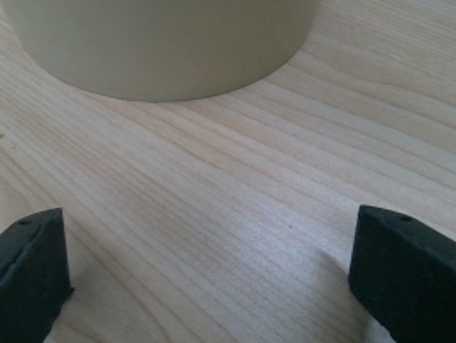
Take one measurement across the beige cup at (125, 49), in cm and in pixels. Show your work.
Actual span ≈ 10.3 cm
Endpoints: (27, 49), (296, 49)
Span in pixels = 296 − 27 = 269 px
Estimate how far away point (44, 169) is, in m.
0.12
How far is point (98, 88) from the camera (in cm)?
13.4
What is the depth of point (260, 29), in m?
0.12
